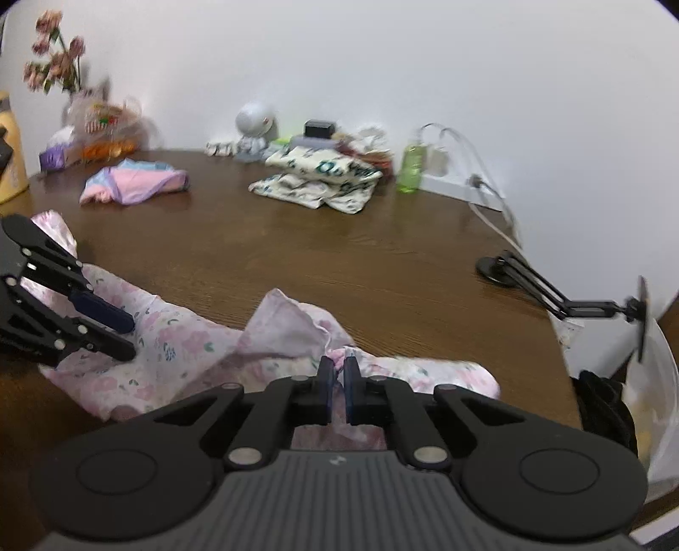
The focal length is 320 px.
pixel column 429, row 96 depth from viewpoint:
0.517 m.
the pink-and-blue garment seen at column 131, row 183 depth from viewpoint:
0.425 m.
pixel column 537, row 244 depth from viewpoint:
0.605 m.
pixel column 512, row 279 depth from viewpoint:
0.331 m.
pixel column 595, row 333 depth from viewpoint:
0.666 m.
